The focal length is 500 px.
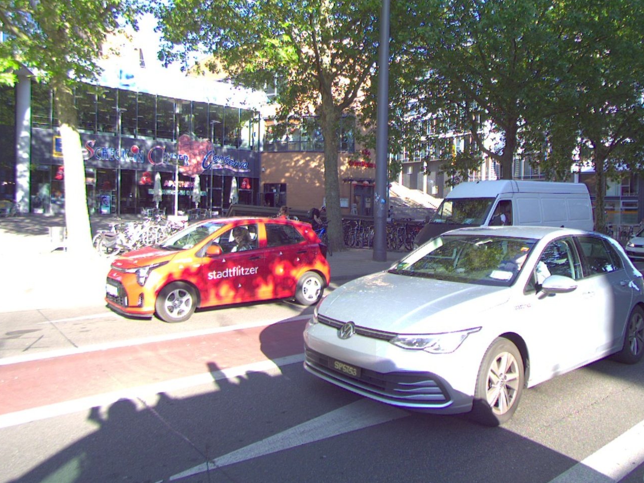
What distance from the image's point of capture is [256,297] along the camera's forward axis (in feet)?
26.4

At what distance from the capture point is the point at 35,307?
7.88 meters

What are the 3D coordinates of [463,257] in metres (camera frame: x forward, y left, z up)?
(5.87, -1.68, -0.18)

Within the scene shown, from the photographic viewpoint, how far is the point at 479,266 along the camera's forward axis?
5.50 meters

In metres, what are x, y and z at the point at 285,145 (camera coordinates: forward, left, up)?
(45.45, 3.38, 8.46)

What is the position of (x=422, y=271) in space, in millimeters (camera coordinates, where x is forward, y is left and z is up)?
(4705, -946, -274)

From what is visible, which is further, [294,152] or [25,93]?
[294,152]

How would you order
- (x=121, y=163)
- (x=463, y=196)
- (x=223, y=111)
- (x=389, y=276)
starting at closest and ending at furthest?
(x=389, y=276)
(x=463, y=196)
(x=121, y=163)
(x=223, y=111)

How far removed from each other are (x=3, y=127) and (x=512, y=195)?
35.4 metres

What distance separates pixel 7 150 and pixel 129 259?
1334 inches

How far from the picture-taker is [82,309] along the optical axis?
7.93 metres

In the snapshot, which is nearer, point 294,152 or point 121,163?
point 121,163

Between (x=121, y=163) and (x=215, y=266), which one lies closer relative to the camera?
(x=215, y=266)

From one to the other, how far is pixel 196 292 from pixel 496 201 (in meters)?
7.56

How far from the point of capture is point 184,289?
724 cm

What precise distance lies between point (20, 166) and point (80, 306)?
1244 inches

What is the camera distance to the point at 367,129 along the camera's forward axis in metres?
18.1

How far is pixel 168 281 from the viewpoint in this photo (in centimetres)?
706

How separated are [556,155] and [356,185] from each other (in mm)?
20275

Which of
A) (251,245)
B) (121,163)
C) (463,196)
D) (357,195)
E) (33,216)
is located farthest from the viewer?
(357,195)

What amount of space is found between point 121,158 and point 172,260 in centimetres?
3552

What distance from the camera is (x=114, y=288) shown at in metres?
7.43

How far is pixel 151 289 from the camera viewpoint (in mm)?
6996
